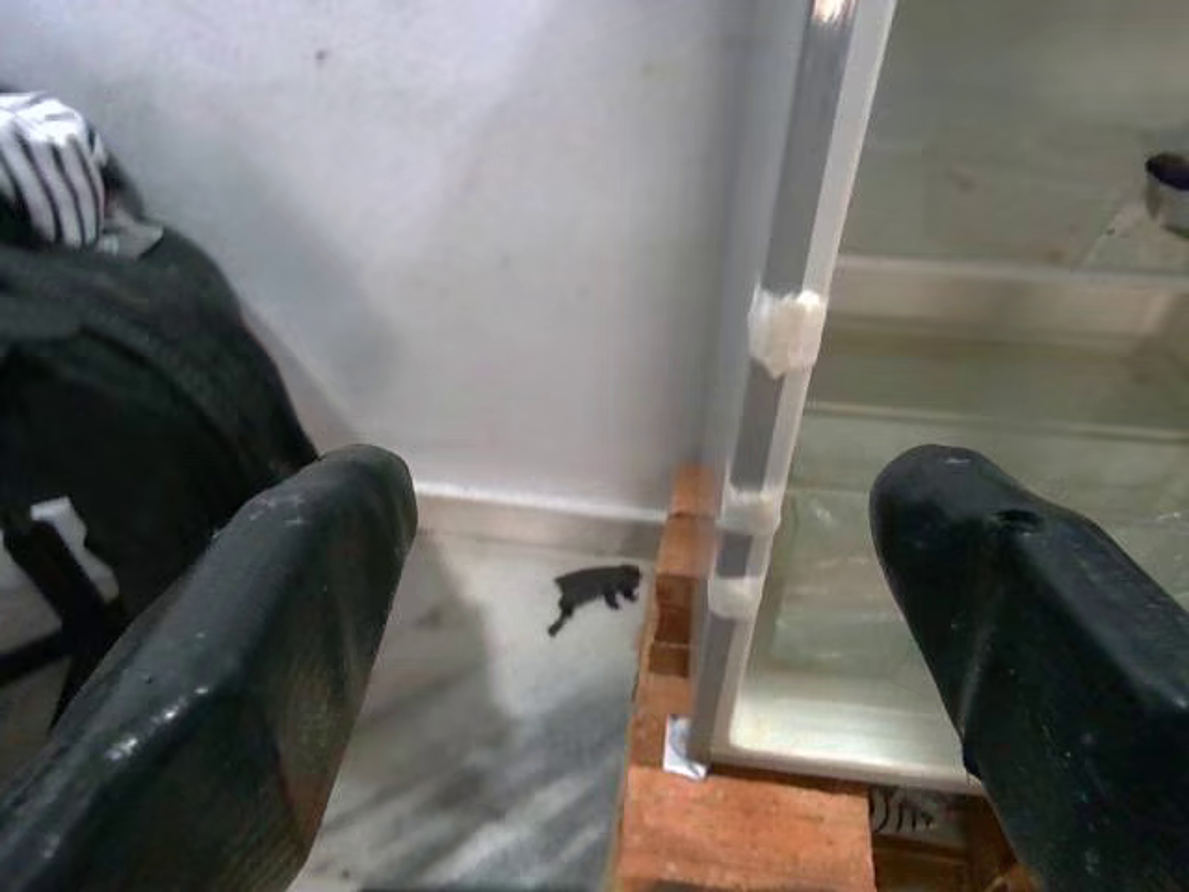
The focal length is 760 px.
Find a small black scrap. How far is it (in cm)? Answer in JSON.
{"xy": [591, 584], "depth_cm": 106.8}
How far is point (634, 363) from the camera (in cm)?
92.3
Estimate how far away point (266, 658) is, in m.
0.061
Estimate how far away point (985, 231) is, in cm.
46.0
